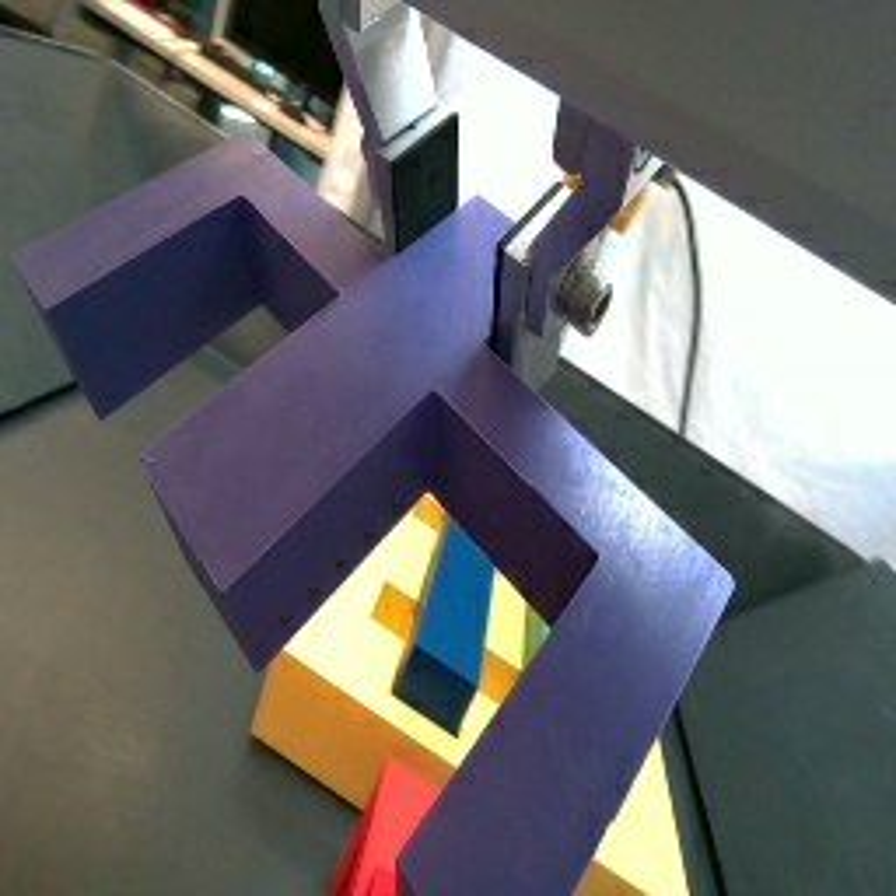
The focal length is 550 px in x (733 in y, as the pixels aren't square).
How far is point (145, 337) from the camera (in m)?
0.195
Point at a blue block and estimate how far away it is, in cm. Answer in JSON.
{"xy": [439, 673], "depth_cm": 27.3}
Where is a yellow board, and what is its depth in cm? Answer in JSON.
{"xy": [327, 705], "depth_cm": 27.3}
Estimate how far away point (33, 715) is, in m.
0.251
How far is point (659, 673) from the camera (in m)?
0.124
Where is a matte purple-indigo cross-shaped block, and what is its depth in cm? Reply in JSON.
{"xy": [393, 393], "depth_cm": 15.8}
